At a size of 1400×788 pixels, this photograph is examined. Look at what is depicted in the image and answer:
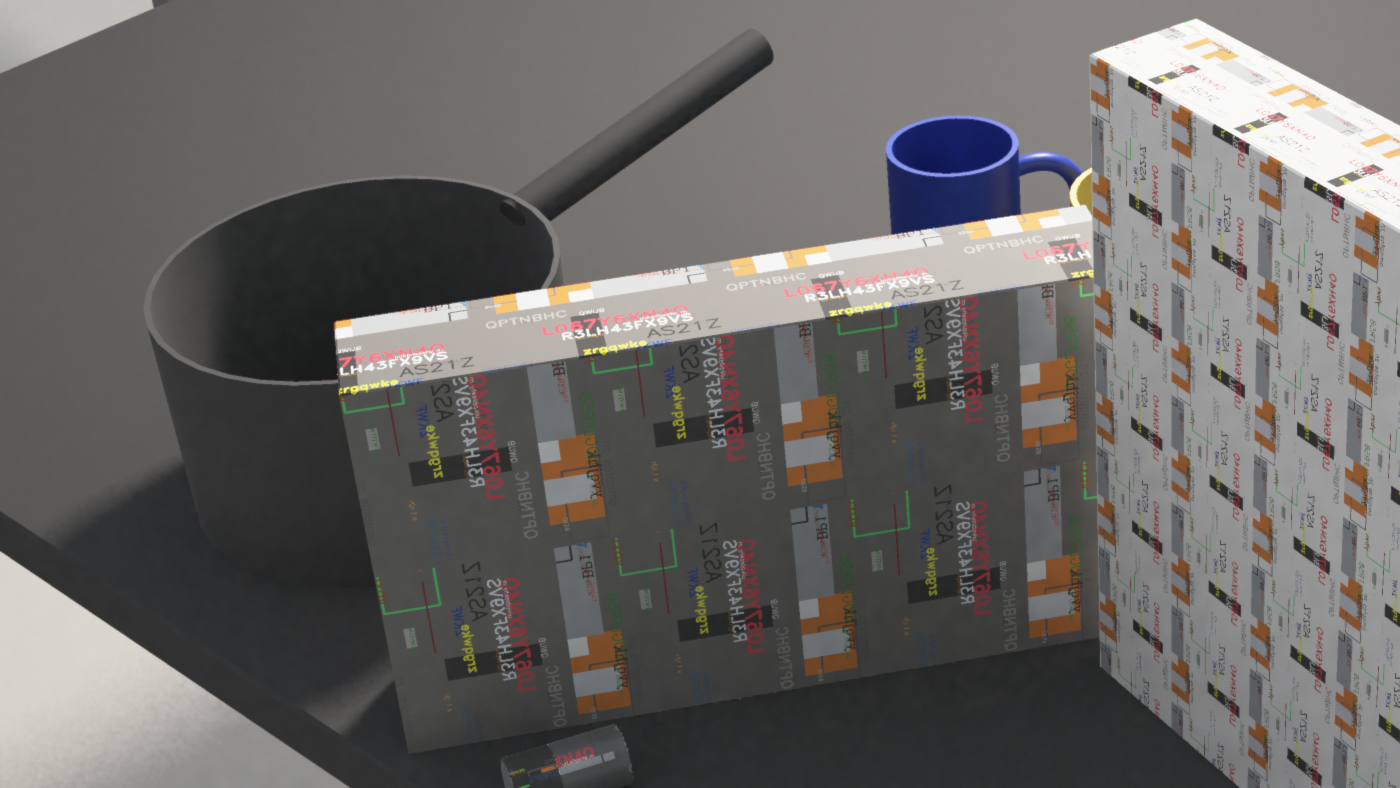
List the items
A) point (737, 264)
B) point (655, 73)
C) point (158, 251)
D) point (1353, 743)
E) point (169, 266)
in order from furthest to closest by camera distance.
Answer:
point (655, 73) → point (158, 251) → point (169, 266) → point (737, 264) → point (1353, 743)

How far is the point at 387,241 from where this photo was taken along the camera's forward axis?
1382 mm

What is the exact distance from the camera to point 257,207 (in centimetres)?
135.1

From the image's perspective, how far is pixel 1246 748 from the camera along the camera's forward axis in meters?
1.070

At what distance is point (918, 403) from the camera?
109.8 cm

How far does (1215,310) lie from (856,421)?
174 mm

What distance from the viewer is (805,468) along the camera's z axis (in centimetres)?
110.7

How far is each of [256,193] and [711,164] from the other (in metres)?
0.276

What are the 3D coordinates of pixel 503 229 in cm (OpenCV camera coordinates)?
(-9.9, -8.3, 134.9)

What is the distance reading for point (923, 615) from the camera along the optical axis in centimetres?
115.5

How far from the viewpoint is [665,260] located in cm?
150.1

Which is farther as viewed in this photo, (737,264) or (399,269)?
(399,269)

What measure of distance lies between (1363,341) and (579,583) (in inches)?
14.17

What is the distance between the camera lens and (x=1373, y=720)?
0.980 m

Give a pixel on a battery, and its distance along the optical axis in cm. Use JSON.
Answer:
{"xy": [572, 763], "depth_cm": 110.2}

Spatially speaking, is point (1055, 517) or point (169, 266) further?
point (169, 266)

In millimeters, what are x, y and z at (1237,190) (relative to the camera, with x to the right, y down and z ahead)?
(190, -72, 947)

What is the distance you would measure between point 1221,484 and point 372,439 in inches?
13.11
